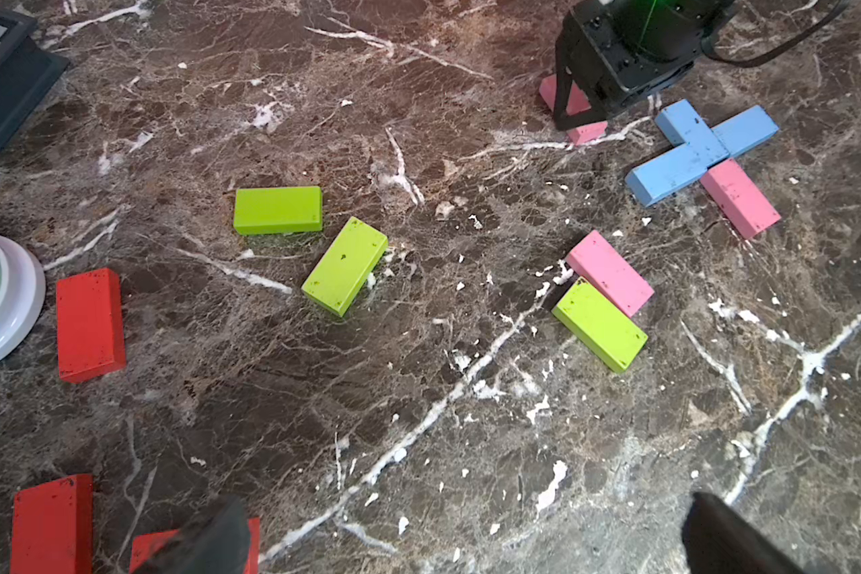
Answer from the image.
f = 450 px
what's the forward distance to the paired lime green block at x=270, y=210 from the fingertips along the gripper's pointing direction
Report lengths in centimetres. 23.7 cm
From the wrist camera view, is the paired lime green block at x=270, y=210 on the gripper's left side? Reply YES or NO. YES
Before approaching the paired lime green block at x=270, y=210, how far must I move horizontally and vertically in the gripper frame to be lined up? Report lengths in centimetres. left: 13.6 cm, then down: 2.6 cm
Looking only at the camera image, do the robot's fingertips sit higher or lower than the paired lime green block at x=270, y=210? lower
